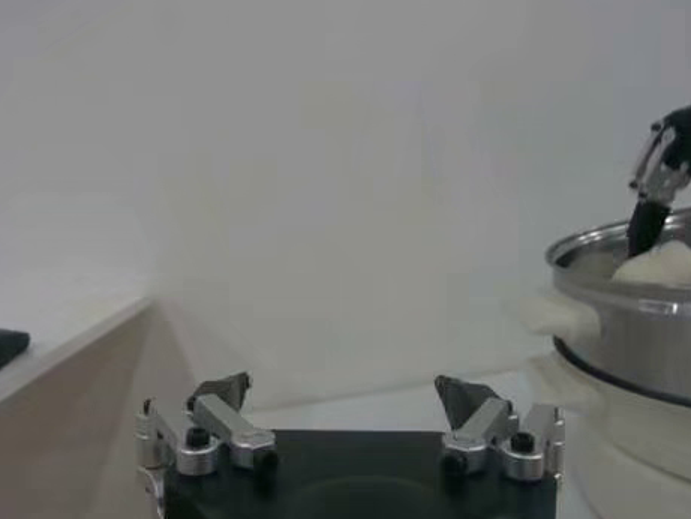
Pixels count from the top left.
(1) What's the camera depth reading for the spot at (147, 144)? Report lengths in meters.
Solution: 0.674 metres
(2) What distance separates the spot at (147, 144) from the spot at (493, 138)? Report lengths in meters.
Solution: 0.467 metres
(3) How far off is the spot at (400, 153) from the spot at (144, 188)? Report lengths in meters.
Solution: 0.361 metres
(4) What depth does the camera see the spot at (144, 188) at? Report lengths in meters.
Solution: 0.687 metres
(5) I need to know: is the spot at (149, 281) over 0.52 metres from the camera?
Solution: yes
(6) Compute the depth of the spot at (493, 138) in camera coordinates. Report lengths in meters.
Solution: 0.646 metres
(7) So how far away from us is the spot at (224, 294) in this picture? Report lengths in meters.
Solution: 0.713 metres
